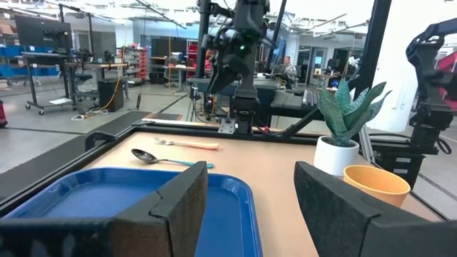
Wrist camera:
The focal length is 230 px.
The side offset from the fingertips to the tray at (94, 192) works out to 11in to the left.
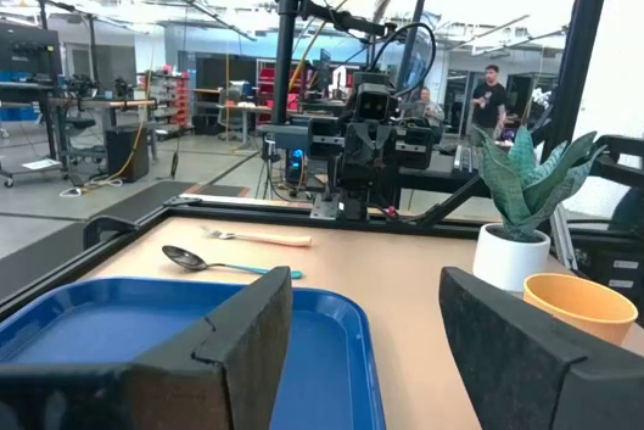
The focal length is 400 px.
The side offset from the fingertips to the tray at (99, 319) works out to 11in to the left.
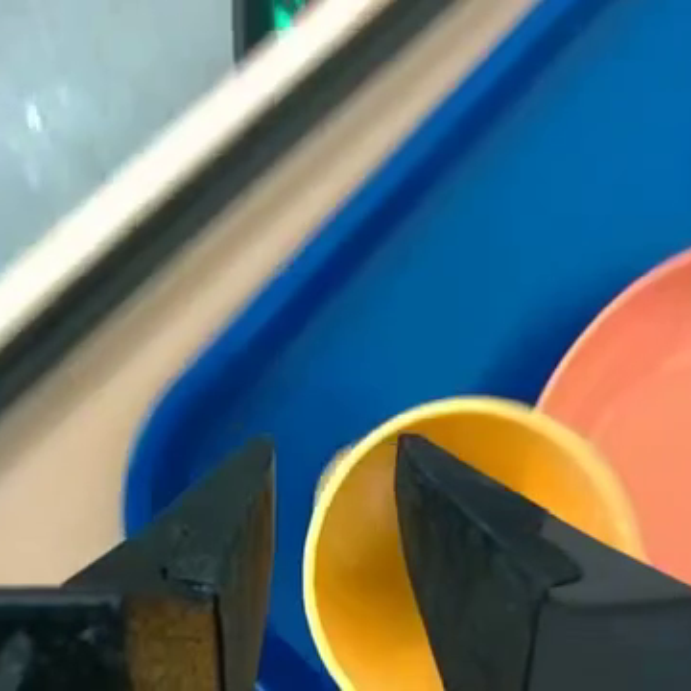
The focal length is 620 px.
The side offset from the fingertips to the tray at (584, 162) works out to 6in to the right.
